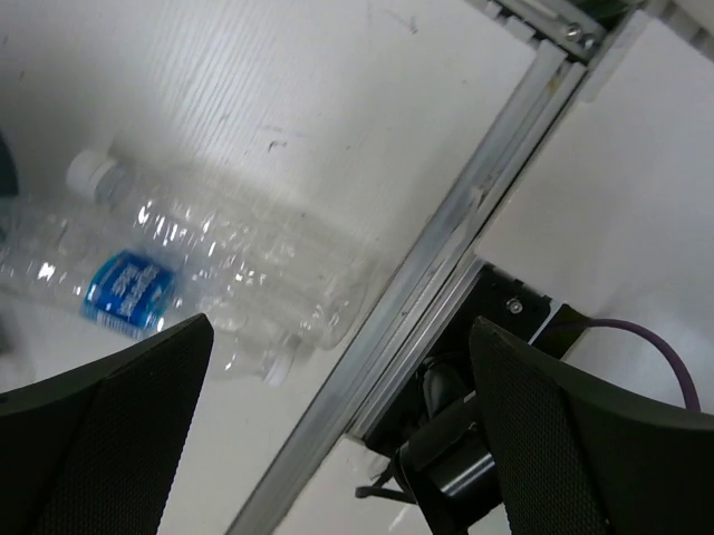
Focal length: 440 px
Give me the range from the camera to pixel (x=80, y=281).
Maybe 350 mm.
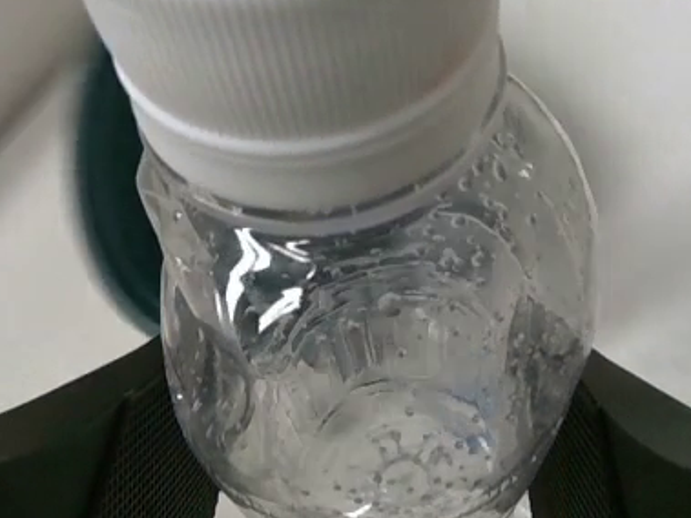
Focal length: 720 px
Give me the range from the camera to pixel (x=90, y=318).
Maybe 788 mm.
